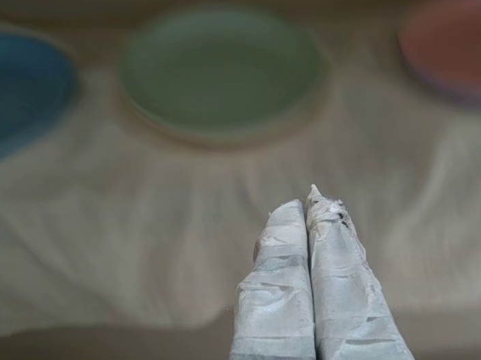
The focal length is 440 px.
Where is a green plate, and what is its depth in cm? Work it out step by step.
Position in the image: (220, 66)
Endpoints: (121, 71), (321, 71)
Apparent span = 321 - 121 = 200 px
Physical span: about 18.8 cm
Depth = focal length * physical span / apparent span = 440 * 18.8 / 200 = 41.4 cm
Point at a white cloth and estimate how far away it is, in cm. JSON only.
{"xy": [92, 231], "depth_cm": 38.8}
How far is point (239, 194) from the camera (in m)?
0.380
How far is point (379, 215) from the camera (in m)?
0.398
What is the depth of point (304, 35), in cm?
44.3
